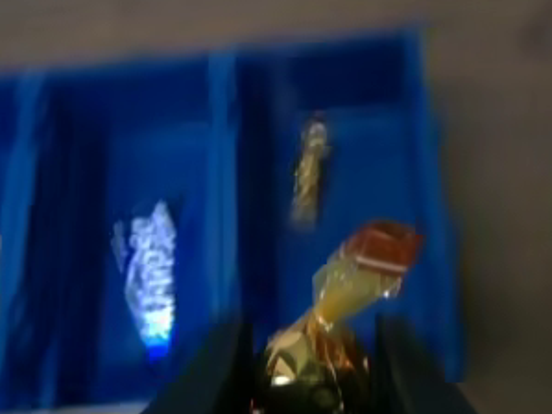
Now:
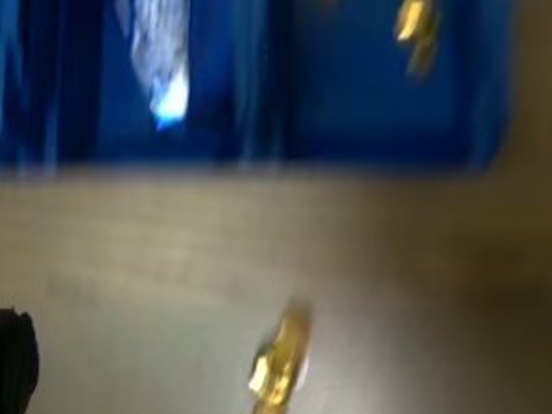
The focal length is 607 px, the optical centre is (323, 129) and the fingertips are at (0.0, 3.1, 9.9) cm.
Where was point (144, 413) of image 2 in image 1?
out of view
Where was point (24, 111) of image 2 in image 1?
[24, 353]
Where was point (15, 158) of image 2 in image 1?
[12, 402]
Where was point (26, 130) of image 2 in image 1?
[25, 371]
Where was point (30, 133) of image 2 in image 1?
[28, 375]
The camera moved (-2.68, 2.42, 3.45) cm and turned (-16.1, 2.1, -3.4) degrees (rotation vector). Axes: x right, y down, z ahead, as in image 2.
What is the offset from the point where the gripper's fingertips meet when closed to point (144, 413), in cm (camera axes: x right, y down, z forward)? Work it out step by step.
Same point in image 1: out of view, so can't triangulate
Estimated depth ≈ 29.3 cm
Right of the camera = (x - centre x) · depth / focal length = (144 - 323) · 29.3 / 607 = -8.6 cm
Down from the camera = (y - centre y) · depth / focal length = (413 - 129) · 29.3 / 607 = 13.7 cm
From the fingertips = (right, down, depth) - fingertips = (-8.6, 13.7, 29.3) - (0.0, 3.1, 9.9) = (-8.6, 10.6, 19.4) cm
Would closing now pinch that exact spot? no
